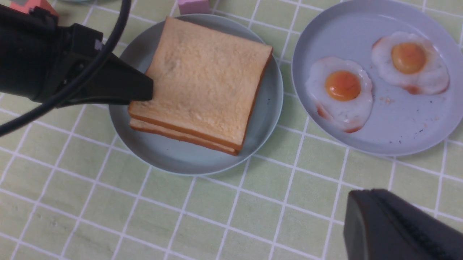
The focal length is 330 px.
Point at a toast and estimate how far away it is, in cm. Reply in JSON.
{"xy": [206, 69], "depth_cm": 33.1}
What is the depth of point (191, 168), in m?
0.339
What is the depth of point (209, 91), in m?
0.323
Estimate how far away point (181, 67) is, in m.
0.332
